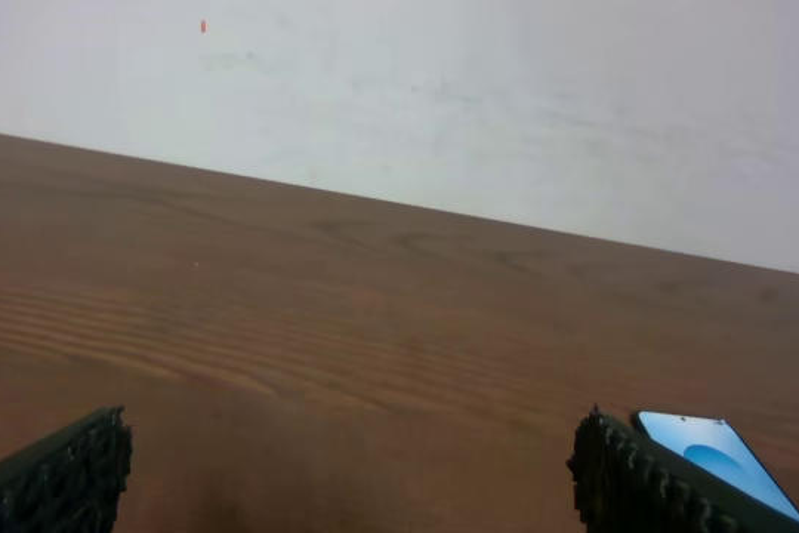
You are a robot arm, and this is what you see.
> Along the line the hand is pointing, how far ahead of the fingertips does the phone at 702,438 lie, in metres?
The gripper's remaining advance to be level with the phone at 702,438 is 0.18 m.
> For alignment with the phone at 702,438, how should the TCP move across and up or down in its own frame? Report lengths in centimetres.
Aligning the claw with the phone at 702,438 in the gripper's frame takes 25 cm right and 19 cm down.
